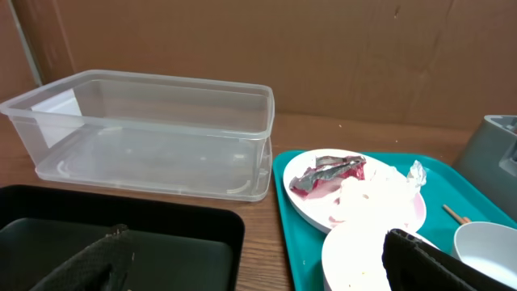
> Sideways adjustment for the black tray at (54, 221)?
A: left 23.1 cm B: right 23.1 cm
A: left 23.1 cm
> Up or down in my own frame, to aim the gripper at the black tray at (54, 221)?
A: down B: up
A: down
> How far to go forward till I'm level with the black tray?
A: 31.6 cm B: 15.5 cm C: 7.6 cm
B: 15.5 cm
